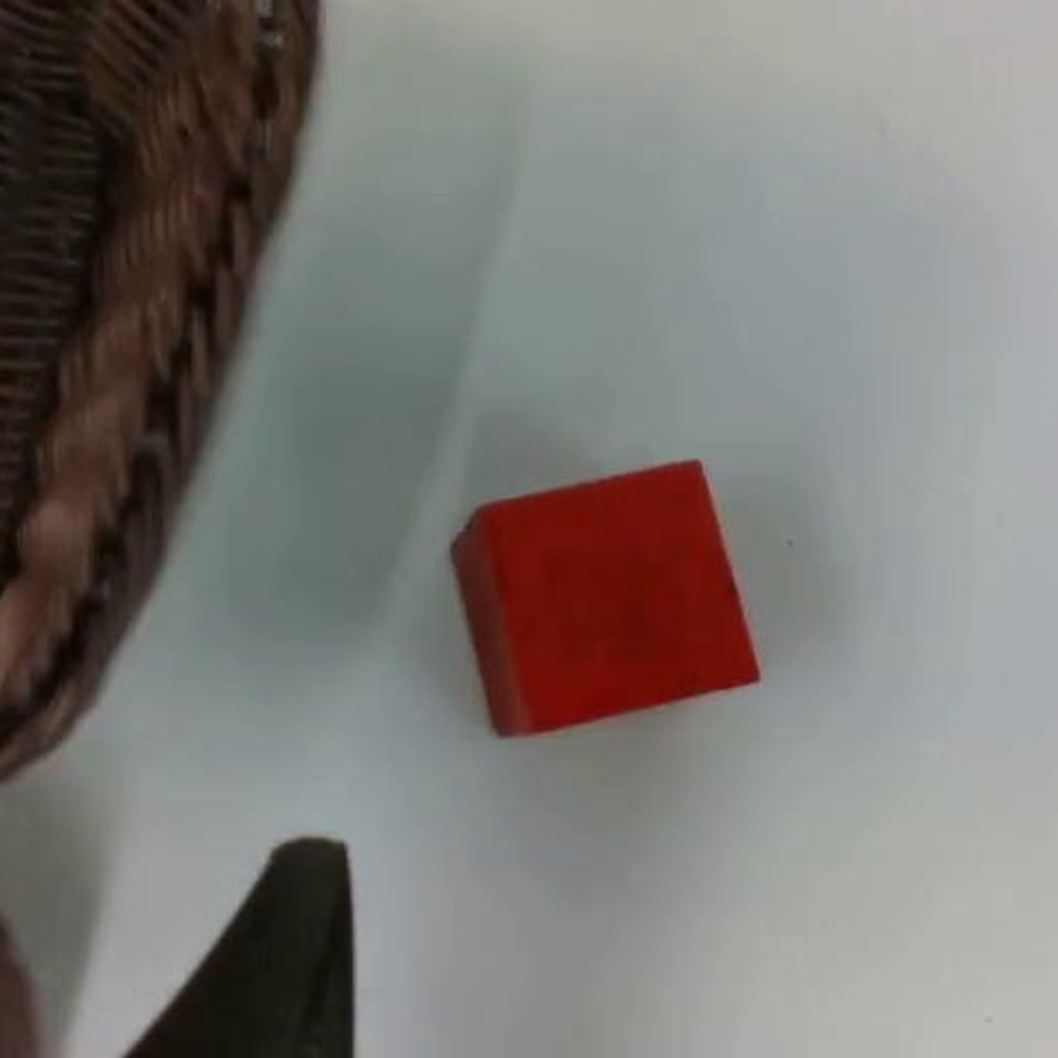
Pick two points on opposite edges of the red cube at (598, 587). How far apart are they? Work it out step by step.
Actual span ≈ 4.7 cm
Endpoints: (574, 486), (628, 711)
Span in the image = √((628 - 574)² + (711 - 486)²) = 231 px
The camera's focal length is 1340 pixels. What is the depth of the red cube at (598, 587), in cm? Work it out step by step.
Depth = focal length · actual span / span in the image = 1340 · 4.7 / 231 = 27.3 cm
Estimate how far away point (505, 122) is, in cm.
34.2
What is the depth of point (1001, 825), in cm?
32.0
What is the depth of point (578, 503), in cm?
27.6
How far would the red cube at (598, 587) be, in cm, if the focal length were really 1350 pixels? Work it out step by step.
Depth = focal length · actual span / span in the image = 1350 · 4.7 / 231 = 27.5 cm
